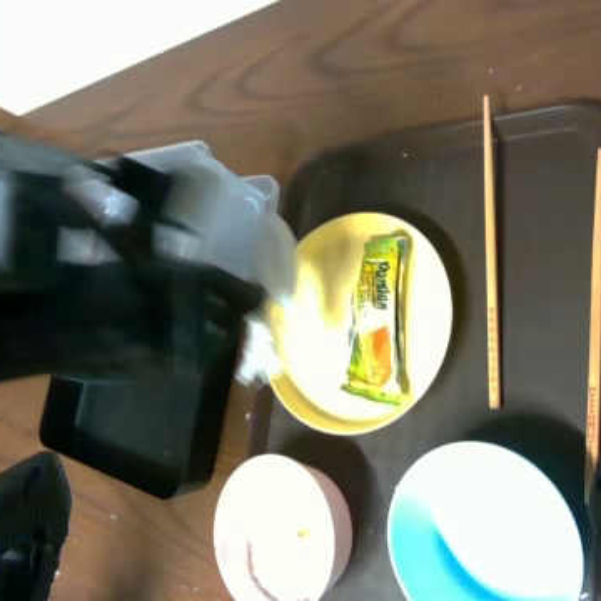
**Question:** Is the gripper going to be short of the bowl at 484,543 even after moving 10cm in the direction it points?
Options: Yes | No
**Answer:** Yes

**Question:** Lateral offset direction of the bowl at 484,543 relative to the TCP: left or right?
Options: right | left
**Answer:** right

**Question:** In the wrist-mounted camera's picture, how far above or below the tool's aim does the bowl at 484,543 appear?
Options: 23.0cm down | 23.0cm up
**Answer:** 23.0cm down

